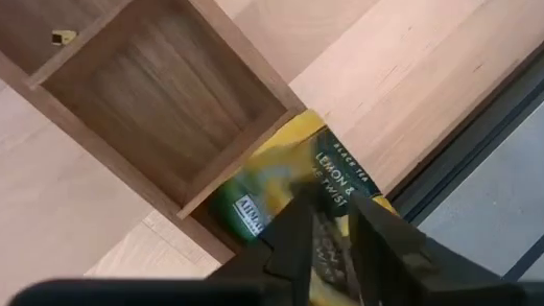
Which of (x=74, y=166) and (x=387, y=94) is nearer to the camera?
(x=74, y=166)

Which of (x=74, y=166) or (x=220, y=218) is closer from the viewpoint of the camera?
(x=220, y=218)

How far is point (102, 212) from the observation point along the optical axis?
0.631 ft

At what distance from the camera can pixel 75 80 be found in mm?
167

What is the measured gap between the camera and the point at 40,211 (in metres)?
0.186

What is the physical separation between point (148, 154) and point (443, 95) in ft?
0.610

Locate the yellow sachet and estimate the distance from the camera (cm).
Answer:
(283, 171), 14.8 cm

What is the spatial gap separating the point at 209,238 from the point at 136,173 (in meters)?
0.044

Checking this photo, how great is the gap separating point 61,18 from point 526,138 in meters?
0.351

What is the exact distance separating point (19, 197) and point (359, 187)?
0.571ft

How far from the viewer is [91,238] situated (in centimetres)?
19.4

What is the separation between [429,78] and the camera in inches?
8.41

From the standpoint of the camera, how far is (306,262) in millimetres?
73

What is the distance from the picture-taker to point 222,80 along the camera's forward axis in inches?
7.22

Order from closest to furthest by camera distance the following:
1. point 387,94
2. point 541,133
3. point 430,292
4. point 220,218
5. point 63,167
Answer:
point 430,292 < point 220,218 < point 63,167 < point 387,94 < point 541,133

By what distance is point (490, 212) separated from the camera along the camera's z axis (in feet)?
0.957

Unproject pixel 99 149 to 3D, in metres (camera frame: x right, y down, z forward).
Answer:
(-0.070, -0.001, 0.142)

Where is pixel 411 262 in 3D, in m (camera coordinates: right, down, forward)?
(0.027, 0.021, 0.064)
